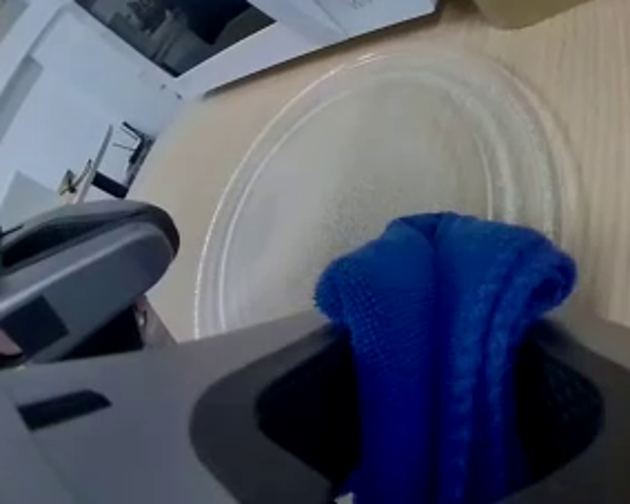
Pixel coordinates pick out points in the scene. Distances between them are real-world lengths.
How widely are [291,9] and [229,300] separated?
0.659ft

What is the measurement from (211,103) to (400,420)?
0.463 meters

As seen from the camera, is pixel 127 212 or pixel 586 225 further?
pixel 127 212

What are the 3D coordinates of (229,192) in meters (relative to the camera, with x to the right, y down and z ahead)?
(-0.075, -0.049, 0.302)

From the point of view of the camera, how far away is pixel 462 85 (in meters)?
0.152

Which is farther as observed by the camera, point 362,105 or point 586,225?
point 362,105

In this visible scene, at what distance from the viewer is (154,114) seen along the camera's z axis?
2.547 metres

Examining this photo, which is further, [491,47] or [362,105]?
[362,105]

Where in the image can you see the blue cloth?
(435, 305)

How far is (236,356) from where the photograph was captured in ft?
0.282

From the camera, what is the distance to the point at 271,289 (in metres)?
0.216

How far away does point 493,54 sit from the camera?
141mm

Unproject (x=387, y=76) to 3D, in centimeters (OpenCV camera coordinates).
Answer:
(4.3, -11.4, 19.9)

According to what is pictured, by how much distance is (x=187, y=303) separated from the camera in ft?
0.964

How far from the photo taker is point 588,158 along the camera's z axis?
9.7 centimetres

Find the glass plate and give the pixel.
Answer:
(364, 172)

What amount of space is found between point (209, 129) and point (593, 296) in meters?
0.421

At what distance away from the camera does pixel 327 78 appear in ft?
0.827

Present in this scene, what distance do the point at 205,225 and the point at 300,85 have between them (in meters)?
0.149
